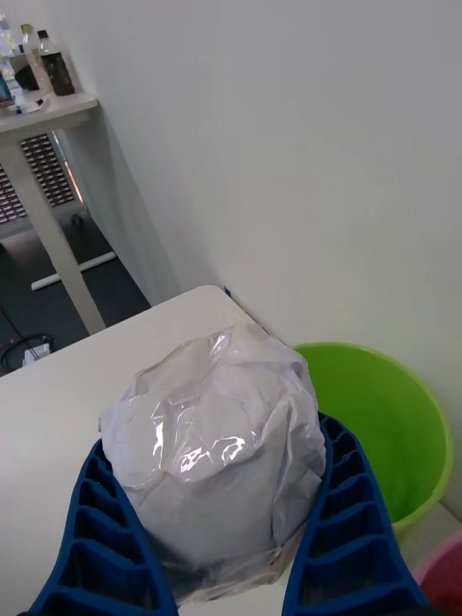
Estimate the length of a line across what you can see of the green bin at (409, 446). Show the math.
Physical size: about 14.3 cm
Edges: (341, 343), (436, 502)
Size in pixels = sqrt((436 - 341)^2 + (502 - 343)^2) = 185 px
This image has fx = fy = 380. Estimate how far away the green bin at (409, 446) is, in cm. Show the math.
Distance from the camera = focal length * physical size / size in pixels = 380 * 14.3 / 185 = 29.4 cm
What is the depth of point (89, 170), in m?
1.896
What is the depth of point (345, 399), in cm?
37.4
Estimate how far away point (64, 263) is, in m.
1.395
